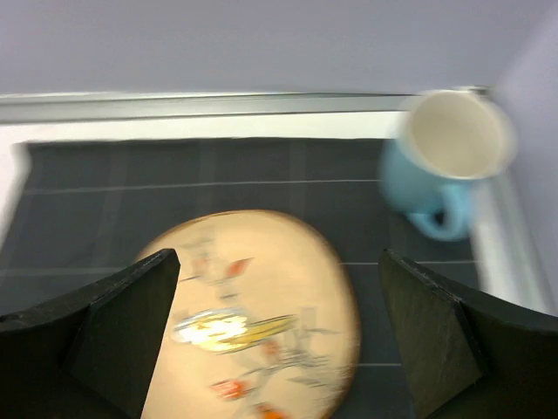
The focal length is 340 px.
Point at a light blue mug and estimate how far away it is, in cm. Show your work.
Location: (454, 141)
Opposite edges: (407, 217), (478, 96)
Span in the image = √((478 - 407)² + (217 - 96)²) = 140 px
True span ≈ 12.0 cm
Depth = focal length × true span / span in the image = 340 × 12.0 / 140 = 29.1 cm
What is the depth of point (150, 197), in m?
0.361
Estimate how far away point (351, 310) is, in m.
0.301
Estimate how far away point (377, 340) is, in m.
0.293
